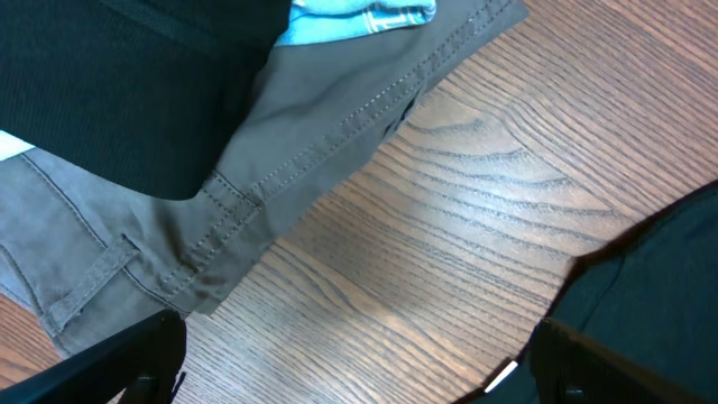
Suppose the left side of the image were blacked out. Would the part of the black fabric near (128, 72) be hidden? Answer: Yes.
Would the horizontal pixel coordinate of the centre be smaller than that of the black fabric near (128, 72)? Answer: No.
